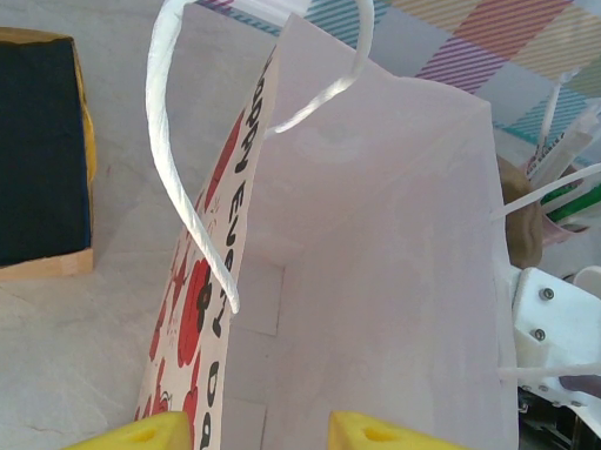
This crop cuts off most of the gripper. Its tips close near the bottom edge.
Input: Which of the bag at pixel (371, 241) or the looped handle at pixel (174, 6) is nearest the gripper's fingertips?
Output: the looped handle
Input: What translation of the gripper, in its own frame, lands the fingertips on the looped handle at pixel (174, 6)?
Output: 0.015 m to the left, 0.077 m up, 0.023 m forward
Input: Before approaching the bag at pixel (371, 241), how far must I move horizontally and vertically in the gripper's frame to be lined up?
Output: 0.076 m to the right, 0.050 m down
